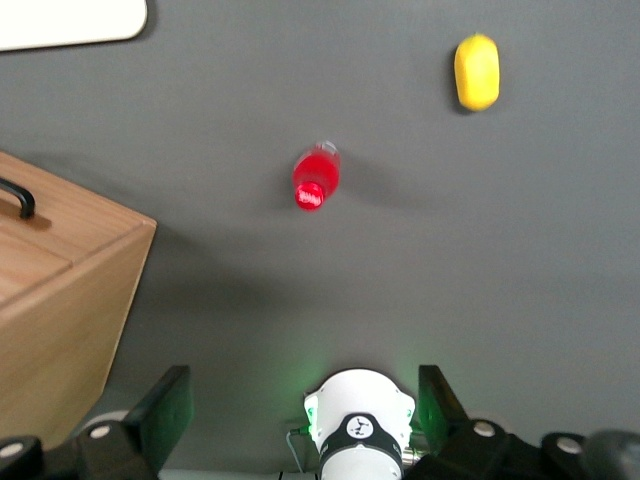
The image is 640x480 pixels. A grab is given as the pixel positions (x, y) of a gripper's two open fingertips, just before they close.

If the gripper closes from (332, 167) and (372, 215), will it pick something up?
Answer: No

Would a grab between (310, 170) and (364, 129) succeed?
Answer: No

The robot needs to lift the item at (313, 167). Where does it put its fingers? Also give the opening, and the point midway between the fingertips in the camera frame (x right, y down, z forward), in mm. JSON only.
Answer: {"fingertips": [[289, 174], [337, 190]], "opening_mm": 49, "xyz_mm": [-11, -57, 380]}

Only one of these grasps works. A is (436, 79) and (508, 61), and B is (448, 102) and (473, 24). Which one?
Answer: A

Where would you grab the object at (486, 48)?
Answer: [[465, 113], [488, 35]]

